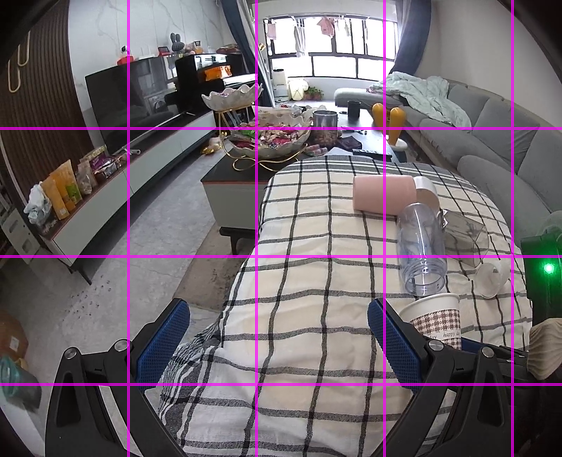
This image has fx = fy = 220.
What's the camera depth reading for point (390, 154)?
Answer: ~701 millimetres.
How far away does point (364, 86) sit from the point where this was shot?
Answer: ~3427 millimetres.
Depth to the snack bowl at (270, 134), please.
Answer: ~666 millimetres.
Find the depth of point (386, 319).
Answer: ~85 millimetres.
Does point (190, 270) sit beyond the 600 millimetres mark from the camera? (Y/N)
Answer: Y.
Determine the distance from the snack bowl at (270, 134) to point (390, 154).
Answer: ~459 millimetres.
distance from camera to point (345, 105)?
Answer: ~2011 millimetres.
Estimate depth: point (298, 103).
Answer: ~3491 millimetres.
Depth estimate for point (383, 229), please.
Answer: ~323 millimetres.
